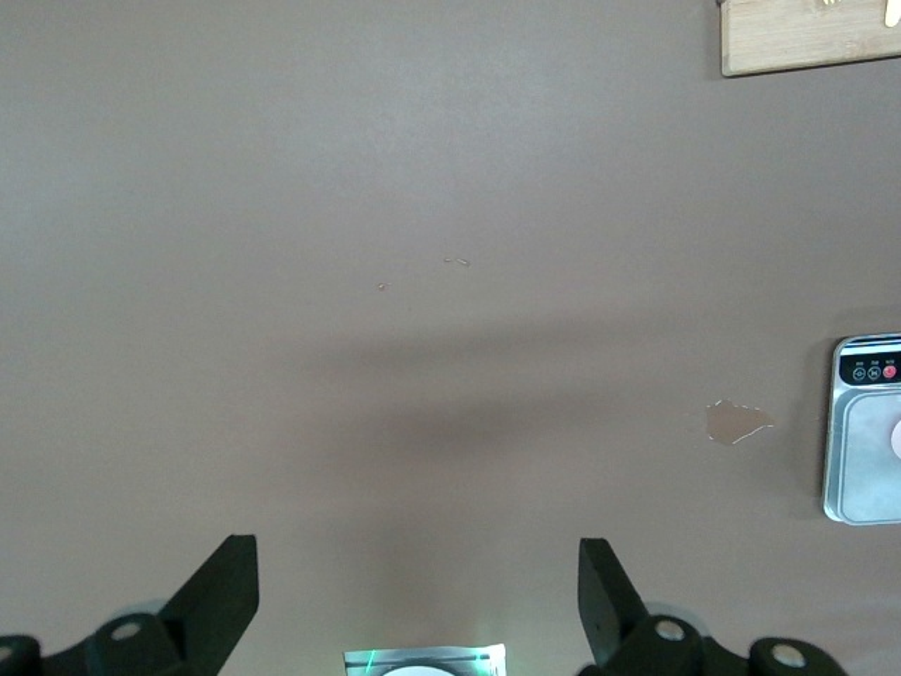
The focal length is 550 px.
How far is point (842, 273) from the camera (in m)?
0.534
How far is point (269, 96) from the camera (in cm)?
50.8
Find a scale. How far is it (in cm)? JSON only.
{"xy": [862, 486], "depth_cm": 55.0}
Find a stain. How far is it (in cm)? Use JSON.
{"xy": [734, 423], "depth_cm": 57.4}
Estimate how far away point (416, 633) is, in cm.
64.9
